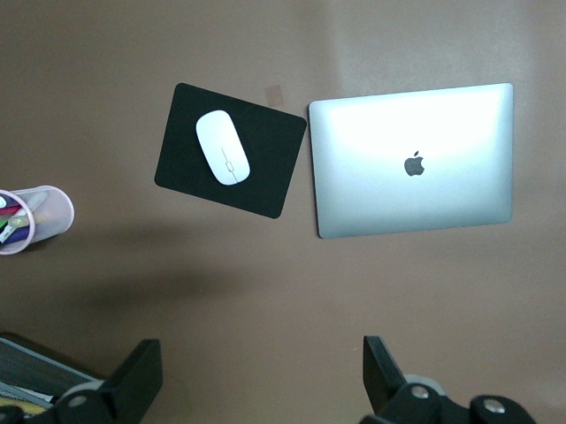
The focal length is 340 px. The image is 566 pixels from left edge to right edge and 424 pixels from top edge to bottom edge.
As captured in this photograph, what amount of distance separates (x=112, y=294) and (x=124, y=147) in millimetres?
245

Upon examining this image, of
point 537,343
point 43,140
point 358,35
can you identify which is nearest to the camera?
point 358,35

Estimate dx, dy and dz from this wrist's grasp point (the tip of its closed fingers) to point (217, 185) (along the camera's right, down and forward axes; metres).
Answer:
(-0.097, -0.110, 0.373)

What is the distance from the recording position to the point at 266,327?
0.577 m

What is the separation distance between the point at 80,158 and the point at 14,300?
276 mm

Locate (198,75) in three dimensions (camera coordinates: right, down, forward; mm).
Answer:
(-130, -210, 510)

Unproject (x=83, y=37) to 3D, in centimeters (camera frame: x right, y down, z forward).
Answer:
(-30.0, -26.5, 50.4)

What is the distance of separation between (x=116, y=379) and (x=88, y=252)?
51.9cm

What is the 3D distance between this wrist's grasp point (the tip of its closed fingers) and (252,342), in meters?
0.448

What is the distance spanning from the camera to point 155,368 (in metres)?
0.144

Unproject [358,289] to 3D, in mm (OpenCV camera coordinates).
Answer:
(120, 121, 563)

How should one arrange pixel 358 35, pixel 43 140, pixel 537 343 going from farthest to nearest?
pixel 537 343, pixel 43 140, pixel 358 35

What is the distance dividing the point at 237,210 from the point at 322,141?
170 millimetres

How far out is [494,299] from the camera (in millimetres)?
562

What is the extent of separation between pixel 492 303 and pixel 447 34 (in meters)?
0.429

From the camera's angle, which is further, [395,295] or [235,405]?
[235,405]

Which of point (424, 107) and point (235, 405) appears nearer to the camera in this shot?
point (424, 107)

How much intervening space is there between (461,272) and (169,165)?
0.498 meters

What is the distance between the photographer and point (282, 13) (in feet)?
1.619

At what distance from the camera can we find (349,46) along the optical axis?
1.639 ft

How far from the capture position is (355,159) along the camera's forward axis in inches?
20.54

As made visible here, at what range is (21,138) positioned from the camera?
0.531m

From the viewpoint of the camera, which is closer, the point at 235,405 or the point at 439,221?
the point at 439,221

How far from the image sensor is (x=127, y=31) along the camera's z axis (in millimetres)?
501

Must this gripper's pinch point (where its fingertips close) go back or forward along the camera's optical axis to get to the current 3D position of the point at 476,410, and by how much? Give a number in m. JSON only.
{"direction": "back", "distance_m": 0.070}

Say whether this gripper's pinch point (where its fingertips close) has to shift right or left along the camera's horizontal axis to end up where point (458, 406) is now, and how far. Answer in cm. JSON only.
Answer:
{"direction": "right", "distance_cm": 6.4}

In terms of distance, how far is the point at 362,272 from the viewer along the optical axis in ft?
1.831
